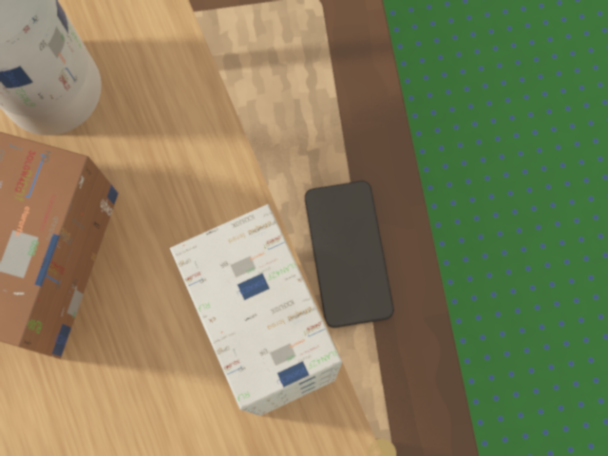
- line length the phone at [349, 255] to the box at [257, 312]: 19.9 inches
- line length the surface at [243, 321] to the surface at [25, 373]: 9.3 inches
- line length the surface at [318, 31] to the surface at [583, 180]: 34.1 inches
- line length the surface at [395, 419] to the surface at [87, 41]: 19.7 inches
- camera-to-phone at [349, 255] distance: 37.6 inches
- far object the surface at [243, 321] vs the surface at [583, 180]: The surface at [583, 180]
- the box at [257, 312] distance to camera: 18.0 inches
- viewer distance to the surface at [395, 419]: 36.4 inches
